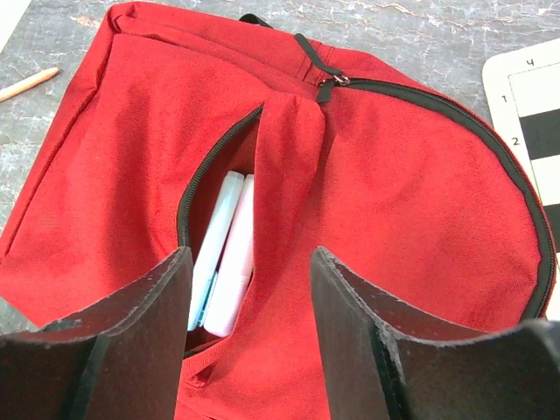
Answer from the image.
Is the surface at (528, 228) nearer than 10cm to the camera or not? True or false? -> False.
